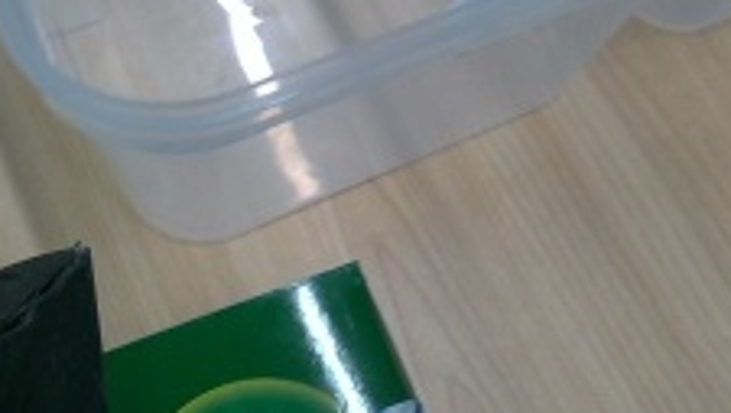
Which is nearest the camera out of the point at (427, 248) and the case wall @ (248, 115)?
The case wall @ (248, 115).
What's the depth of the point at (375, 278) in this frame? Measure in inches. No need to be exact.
~9 in.
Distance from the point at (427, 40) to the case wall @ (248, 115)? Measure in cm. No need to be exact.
~4 cm.
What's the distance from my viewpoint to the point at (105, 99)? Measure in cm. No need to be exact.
~14 cm.
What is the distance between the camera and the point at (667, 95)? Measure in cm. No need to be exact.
~28 cm.
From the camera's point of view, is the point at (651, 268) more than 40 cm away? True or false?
False.
